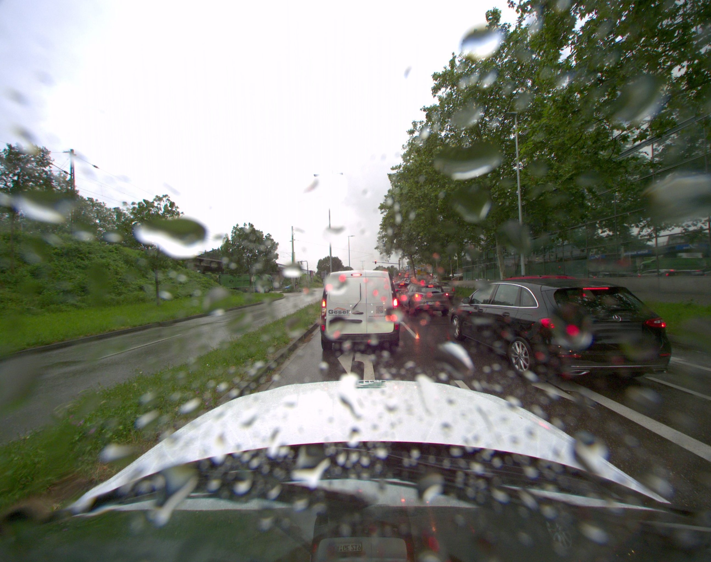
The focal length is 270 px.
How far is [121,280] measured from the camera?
21.4m

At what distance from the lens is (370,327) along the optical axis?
5.56 metres

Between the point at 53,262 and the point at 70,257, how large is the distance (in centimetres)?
215

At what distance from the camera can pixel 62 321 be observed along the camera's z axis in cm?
1124

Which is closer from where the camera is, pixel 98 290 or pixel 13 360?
pixel 13 360

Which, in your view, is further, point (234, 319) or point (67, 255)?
point (67, 255)

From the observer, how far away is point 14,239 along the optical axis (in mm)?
15647

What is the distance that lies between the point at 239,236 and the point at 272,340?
28.6 metres

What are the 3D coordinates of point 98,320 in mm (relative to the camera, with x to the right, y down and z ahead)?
(-11983, 1841, 12142)

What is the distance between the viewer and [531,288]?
4.23 m

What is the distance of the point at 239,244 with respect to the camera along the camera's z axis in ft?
101

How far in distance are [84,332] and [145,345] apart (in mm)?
3948

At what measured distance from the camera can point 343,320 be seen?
560 cm

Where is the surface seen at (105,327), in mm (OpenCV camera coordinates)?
(-9954, 1845, 10398)

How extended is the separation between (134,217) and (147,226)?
1162 mm

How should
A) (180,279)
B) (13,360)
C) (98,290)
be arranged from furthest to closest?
1. (180,279)
2. (98,290)
3. (13,360)

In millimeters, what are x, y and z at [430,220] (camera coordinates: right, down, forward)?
(4926, -4048, 18628)

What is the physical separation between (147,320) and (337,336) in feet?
38.9

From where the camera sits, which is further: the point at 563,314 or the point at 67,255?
the point at 67,255

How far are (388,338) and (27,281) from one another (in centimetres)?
2240

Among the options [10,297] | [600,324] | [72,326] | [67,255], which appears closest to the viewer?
[600,324]

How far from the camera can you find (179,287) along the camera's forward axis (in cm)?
2703

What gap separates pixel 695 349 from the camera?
234 inches
